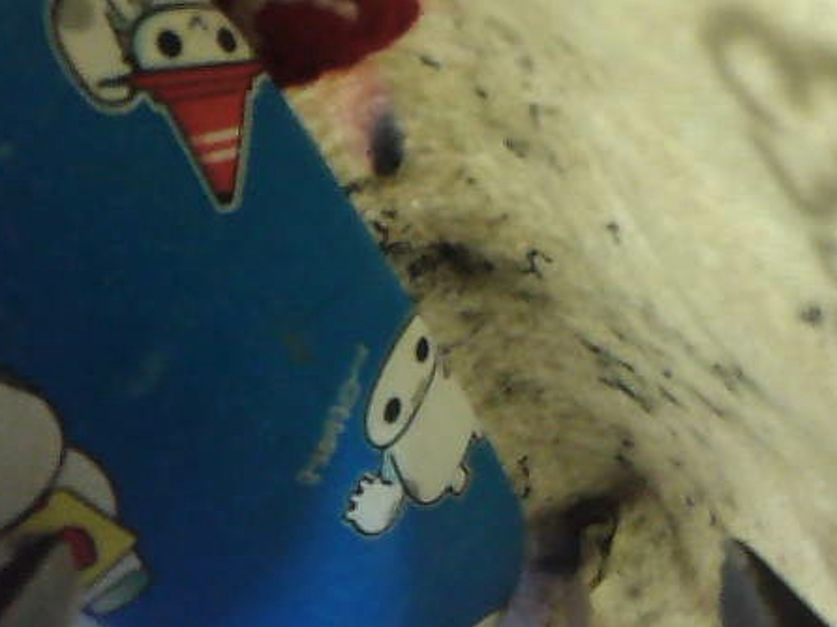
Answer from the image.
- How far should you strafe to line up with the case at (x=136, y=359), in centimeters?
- 2.8 centimeters to the left
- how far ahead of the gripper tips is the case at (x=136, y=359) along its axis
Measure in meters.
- Roughly 0.011 meters
